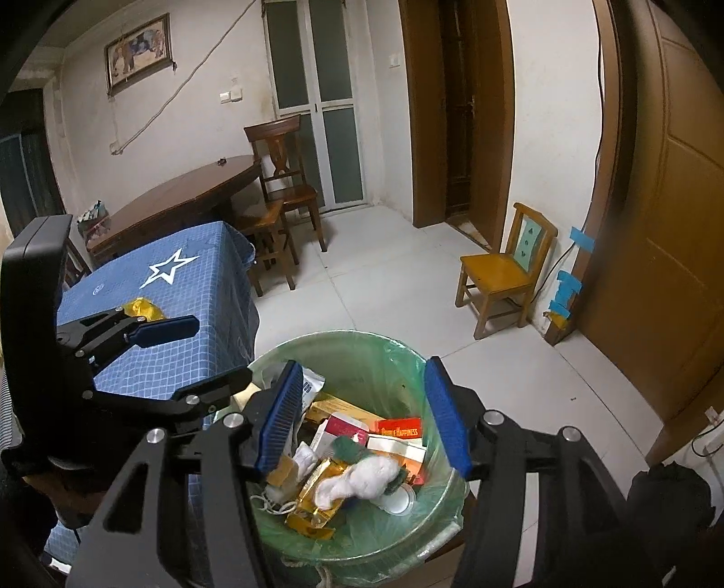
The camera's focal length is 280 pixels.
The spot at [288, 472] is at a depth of 0.235 meters.
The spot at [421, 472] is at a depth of 0.261 meters.
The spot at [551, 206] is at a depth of 0.855 meters.
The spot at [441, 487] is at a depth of 0.179 meters.
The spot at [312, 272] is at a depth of 1.666 meters.
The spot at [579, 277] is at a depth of 0.821 meters.
